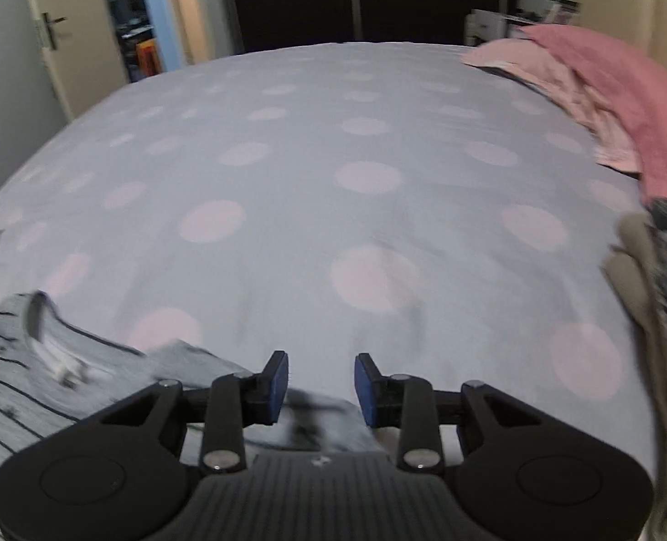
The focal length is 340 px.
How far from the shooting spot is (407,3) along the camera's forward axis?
1.41m

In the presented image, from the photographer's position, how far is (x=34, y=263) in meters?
0.33

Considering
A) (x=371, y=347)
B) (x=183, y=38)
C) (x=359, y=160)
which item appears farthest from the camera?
(x=183, y=38)

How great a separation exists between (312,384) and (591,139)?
0.60 m

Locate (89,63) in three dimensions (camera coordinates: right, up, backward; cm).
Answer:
(-144.3, 125.5, -133.8)

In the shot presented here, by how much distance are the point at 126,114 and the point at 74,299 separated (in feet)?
2.27

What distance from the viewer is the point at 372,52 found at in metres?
0.83

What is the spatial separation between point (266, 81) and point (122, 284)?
1.991ft

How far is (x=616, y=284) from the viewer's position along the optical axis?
0.23 meters

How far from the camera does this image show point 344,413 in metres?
0.17

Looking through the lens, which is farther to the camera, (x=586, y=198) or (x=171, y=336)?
(x=586, y=198)

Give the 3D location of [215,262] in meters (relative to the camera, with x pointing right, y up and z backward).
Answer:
(-0.106, 0.007, -0.292)

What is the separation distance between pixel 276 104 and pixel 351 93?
0.457 feet

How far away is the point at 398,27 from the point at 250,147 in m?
1.69

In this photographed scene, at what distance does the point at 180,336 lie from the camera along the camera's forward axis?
0.787 feet

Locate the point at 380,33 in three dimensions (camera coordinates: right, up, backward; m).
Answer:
(0.270, 1.347, -1.570)

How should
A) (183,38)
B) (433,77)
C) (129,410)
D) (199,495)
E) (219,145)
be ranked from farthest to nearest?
(183,38)
(433,77)
(219,145)
(129,410)
(199,495)

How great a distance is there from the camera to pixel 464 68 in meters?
0.70

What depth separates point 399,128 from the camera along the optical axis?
44.8 centimetres

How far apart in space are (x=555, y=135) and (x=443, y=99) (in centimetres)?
20.8

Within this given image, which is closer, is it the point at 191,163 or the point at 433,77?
the point at 191,163

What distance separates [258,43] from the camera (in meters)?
1.68
